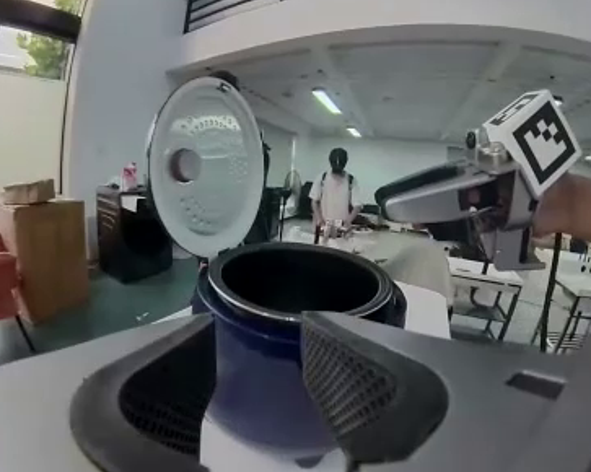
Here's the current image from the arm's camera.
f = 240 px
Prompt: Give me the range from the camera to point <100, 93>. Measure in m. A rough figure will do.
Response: 1.8

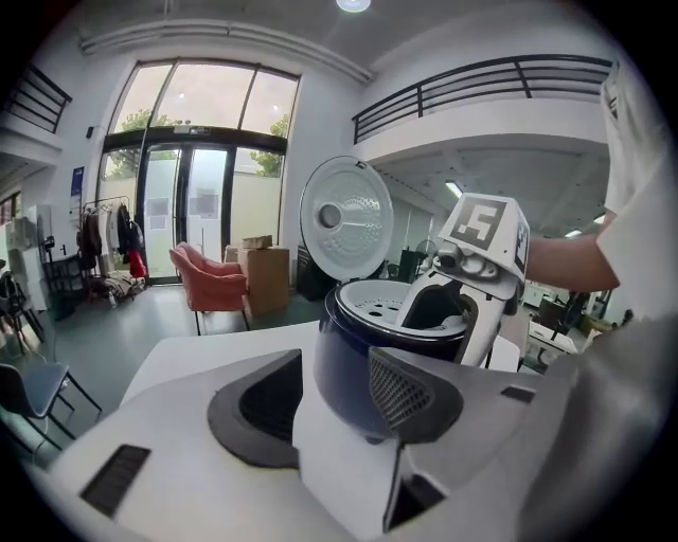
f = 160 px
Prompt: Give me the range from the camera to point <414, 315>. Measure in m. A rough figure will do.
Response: 0.2

